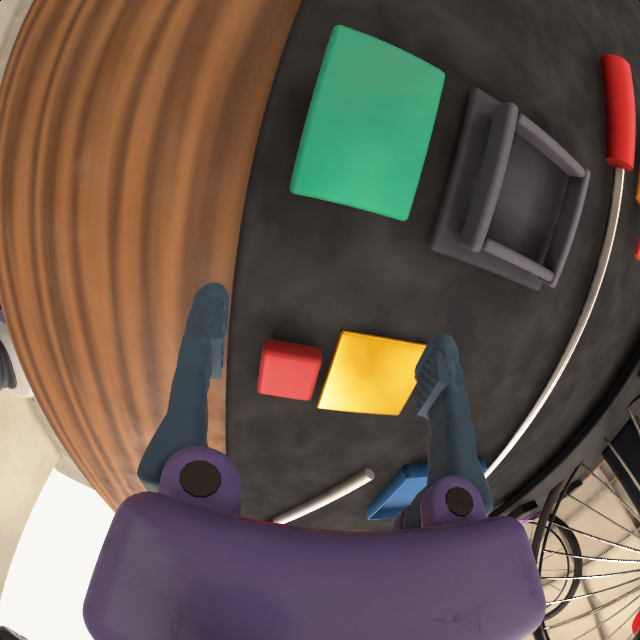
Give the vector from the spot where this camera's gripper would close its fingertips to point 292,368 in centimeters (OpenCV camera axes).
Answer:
(-2.4, 2.8, 5.0)

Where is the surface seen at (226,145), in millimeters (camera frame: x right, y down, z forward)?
(-61, -114, 145)

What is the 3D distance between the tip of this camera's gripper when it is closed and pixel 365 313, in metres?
0.061

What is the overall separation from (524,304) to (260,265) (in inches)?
8.73

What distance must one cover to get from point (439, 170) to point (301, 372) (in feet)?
0.541

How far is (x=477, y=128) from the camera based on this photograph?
0.120m

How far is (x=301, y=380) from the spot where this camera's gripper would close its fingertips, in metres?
0.070

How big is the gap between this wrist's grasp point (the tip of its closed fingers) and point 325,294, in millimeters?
51

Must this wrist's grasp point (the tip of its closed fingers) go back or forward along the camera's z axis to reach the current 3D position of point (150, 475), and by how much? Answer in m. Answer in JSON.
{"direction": "back", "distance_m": 0.089}

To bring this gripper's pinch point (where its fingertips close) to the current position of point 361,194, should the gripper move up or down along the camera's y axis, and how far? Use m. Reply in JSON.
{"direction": "up", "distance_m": 0.067}

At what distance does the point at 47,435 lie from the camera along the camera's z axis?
1468mm

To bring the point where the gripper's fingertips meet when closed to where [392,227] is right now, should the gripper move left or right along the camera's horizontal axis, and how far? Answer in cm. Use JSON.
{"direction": "right", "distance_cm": 4.1}

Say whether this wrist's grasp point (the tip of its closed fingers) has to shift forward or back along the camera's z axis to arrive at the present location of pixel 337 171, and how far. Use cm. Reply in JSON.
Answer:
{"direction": "back", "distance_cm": 2.2}

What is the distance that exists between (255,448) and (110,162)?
0.293m

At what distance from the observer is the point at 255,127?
14.1 cm

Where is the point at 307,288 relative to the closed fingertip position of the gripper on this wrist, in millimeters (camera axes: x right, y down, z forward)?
(-13, -27, 42)

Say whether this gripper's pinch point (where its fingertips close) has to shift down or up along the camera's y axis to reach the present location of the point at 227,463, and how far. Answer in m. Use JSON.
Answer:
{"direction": "down", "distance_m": 0.026}

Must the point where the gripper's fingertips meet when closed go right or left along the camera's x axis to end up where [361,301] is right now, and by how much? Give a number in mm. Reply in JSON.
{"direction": "right", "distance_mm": 24}

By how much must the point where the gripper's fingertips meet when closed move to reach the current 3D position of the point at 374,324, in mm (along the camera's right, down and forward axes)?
(34, -3, 58)

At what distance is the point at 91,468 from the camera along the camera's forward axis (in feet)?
1.095
